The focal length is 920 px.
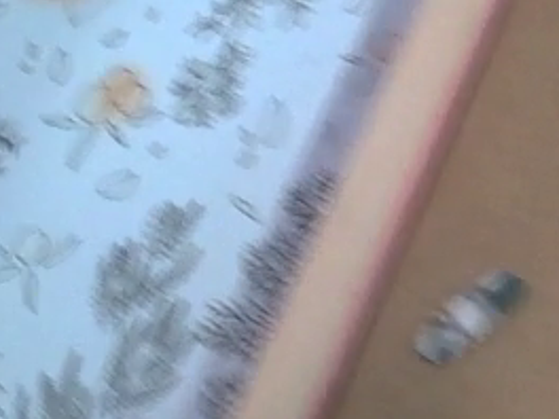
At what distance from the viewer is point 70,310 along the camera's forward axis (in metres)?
0.21

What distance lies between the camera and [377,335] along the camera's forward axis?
0.18m

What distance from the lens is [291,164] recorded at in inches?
8.20

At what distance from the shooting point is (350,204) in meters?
0.18

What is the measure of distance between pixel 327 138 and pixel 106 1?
70 millimetres

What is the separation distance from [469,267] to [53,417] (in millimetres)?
96

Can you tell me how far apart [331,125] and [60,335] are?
76 millimetres

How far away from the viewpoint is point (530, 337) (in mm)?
170

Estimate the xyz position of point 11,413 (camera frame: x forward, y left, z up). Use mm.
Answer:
(209, 57, -44)

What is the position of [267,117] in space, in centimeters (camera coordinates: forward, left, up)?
(21.4, 0.2, 2.1)

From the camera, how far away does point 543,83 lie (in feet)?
0.60

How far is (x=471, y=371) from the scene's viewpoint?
17.1 centimetres

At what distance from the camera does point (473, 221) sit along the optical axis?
0.591 feet

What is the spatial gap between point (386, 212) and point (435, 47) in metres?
0.04

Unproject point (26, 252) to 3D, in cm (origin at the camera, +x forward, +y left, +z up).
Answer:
(22.0, 5.6, -1.0)

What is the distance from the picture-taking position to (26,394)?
209 mm
